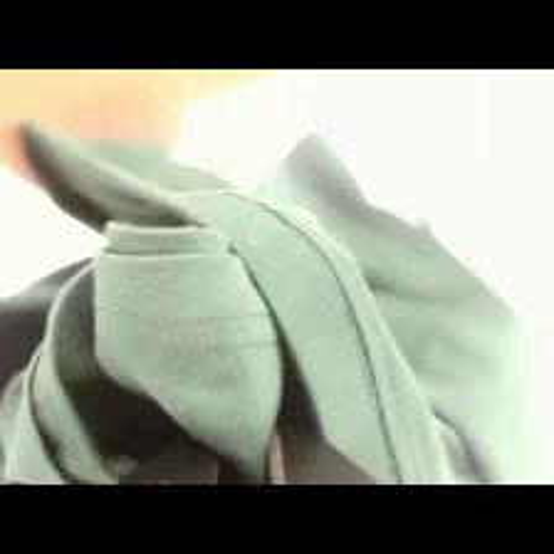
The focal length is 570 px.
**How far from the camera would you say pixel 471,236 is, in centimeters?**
35.2 cm.

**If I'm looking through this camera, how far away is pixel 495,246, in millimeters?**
349 mm.

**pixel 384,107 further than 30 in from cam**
No.

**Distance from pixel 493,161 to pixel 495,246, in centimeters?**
6.4 cm.

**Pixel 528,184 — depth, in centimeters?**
36.7 cm.

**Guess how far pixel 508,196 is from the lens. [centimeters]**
36.3 cm.

